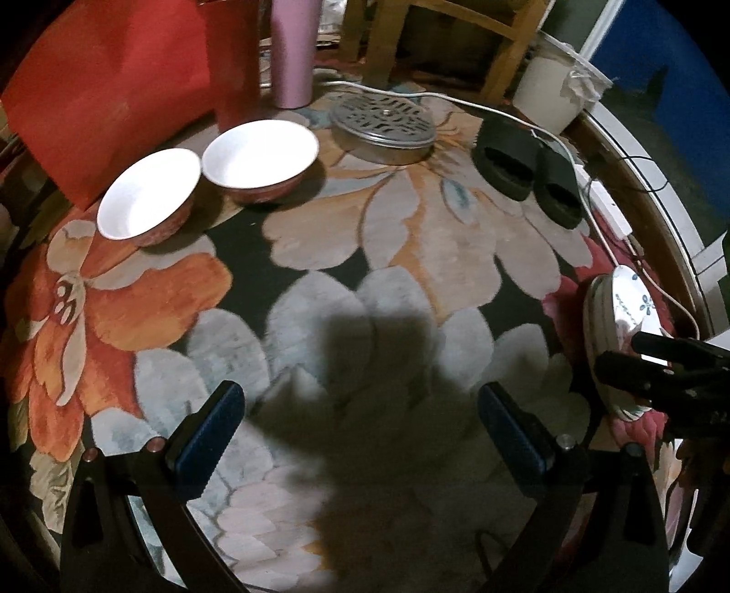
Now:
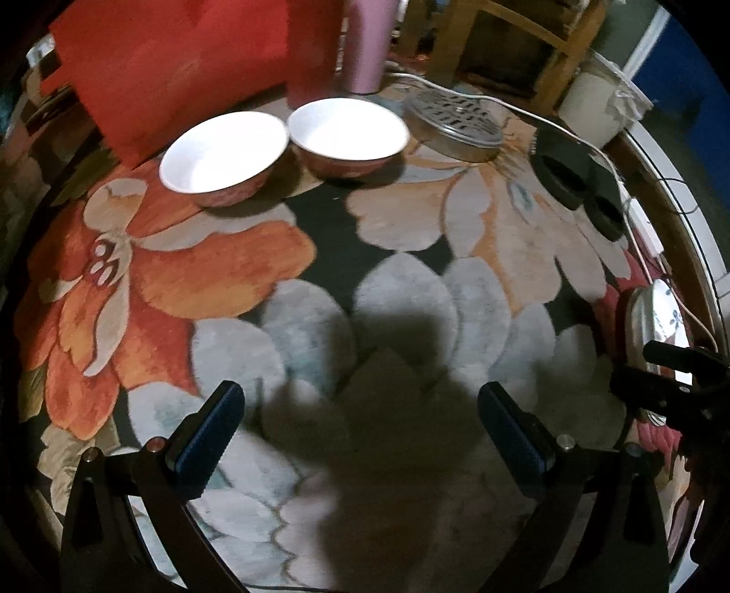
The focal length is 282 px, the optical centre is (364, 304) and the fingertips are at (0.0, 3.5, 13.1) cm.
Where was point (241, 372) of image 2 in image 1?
[174, 397]
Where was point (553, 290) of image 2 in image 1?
[490, 291]
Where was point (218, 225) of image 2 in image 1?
[151, 262]
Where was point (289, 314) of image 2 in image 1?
[210, 342]
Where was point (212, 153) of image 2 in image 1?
[143, 193]
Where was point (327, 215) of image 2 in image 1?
[244, 241]
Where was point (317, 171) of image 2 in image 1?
[235, 199]
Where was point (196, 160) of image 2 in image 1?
[131, 202]
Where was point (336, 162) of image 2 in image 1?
[244, 191]
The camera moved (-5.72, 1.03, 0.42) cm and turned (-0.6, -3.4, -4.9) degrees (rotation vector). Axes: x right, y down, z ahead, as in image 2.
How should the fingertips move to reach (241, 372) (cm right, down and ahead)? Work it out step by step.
Match in image 1: (174, 397)
Lens distortion: too large to triangulate
Depth ≈ 17.7 cm
Right of the camera ≈ -8.4 cm
Down from the camera ≈ 4.7 cm
From the fingertips = (right, down, depth) − fingertips = (-8.4, 4.7, 17.7) − (0.0, 3.5, 13.1) = (-8.4, 1.2, 4.6) cm
If I closed now, would that point be between the fingertips? no
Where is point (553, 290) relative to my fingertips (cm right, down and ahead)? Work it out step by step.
Match in image 1: (490, 291)
Lens distortion: too large to triangulate
Depth ≈ 24.8 cm
Right of the camera ≈ 19.9 cm
Down from the camera ≈ -1.4 cm
From the fingertips = (right, down, depth) − fingertips = (19.9, -1.4, 24.8) − (0.0, 3.5, 13.1) = (19.9, -4.9, 11.7) cm
If I closed now, would that point be between the fingertips? no
